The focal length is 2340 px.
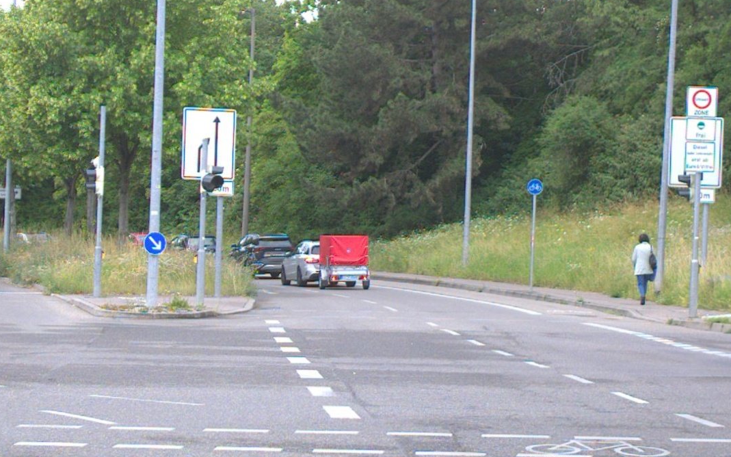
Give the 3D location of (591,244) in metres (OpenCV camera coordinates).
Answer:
(7.36, 0.51, 76.78)

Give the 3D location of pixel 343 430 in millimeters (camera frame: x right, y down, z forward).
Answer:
(-167, 1558, 18165)

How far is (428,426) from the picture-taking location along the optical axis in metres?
18.7

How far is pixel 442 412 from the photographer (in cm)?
2040

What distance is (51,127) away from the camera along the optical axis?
61.0 m

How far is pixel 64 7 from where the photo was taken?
2531 inches

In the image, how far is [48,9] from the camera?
71.8 m

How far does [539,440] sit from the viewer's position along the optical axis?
17.4 m

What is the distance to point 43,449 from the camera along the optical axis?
52.2 ft

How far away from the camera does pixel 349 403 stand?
69.7 feet

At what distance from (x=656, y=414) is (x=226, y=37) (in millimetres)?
42640

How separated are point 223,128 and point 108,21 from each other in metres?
10.4

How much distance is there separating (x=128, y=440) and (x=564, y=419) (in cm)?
448

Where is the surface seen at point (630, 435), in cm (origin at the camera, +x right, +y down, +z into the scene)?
(204, 159, 1822)

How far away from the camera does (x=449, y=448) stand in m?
16.7

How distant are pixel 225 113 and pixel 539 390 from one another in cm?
3008

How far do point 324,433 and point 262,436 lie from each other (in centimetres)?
59
